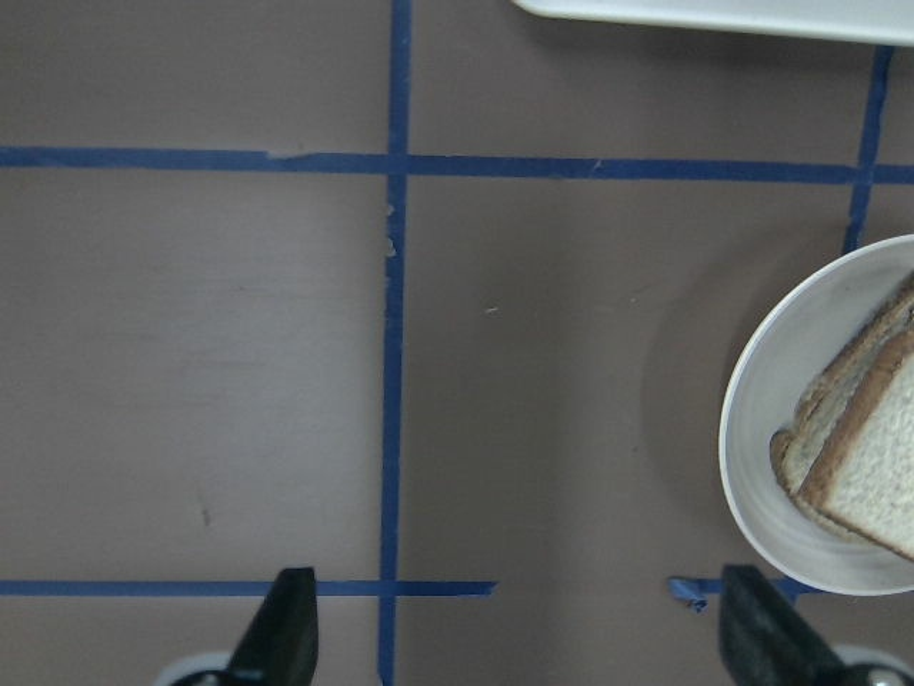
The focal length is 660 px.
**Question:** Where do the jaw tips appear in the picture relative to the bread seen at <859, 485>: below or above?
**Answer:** The jaw tips appear below the bread seen at <859, 485> in the picture.

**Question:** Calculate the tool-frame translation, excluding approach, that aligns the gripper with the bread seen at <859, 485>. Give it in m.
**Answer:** The in-plane displacement from the gripper axis to the bread seen at <859, 485> amounts to 0.189 metres to the right and 0.031 metres down.

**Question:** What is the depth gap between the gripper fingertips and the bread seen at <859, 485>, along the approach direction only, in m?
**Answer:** The bread seen at <859, 485>: 0.170 metres.

